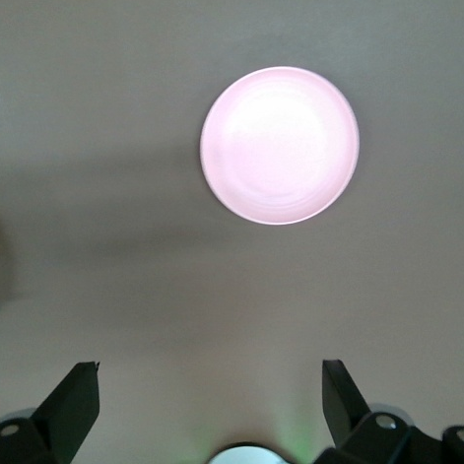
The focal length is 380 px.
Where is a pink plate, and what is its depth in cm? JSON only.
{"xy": [280, 136], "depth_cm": 48.8}
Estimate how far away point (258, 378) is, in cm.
61.9
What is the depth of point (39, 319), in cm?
58.2
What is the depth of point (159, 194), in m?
0.519
